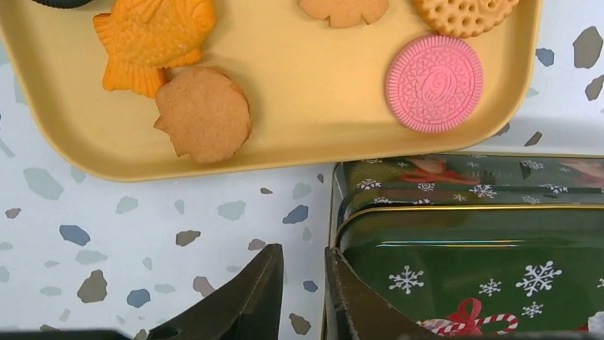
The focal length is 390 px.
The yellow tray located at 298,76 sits 8.2 cm from the gripper's fingertips.
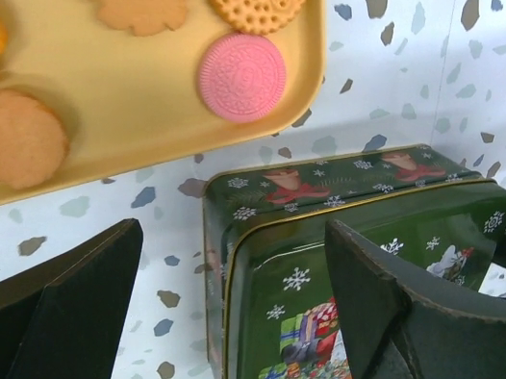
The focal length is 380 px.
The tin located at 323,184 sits 7.5 cm from the gripper's fingertips.
